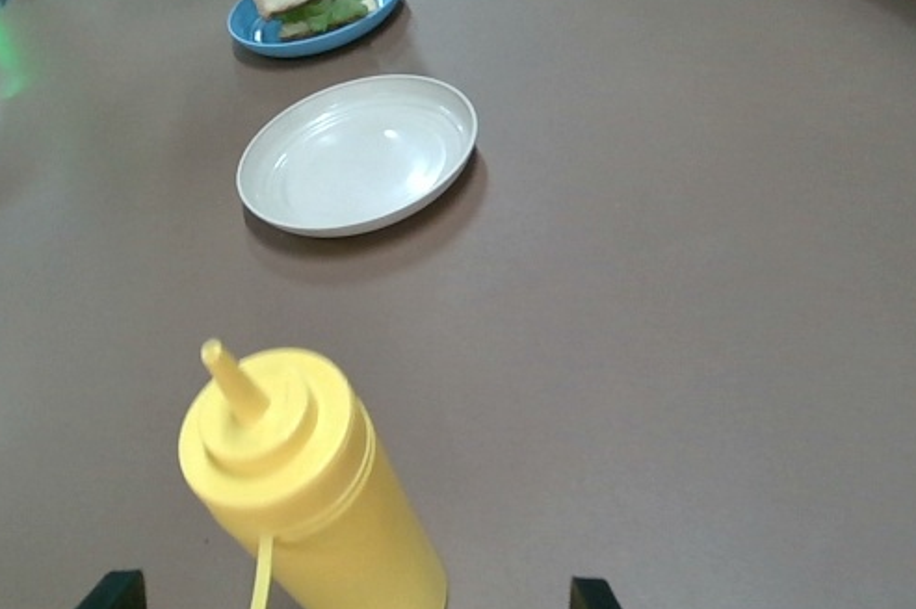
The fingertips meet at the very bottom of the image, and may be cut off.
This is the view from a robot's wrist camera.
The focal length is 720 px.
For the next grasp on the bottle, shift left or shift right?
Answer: left
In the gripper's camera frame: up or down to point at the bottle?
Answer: up
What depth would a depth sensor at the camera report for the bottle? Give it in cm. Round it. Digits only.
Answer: 22
